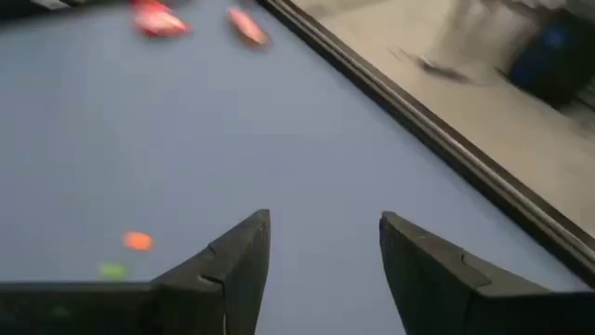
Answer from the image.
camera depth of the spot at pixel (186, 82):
16.1 in.
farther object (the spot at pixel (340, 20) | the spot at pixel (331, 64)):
The spot at pixel (340, 20).
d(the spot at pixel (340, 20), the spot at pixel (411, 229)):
92.3 in.
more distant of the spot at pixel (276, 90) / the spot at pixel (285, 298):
The spot at pixel (276, 90).
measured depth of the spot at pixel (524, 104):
74.2 in.
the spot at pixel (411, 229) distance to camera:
3.5 in.
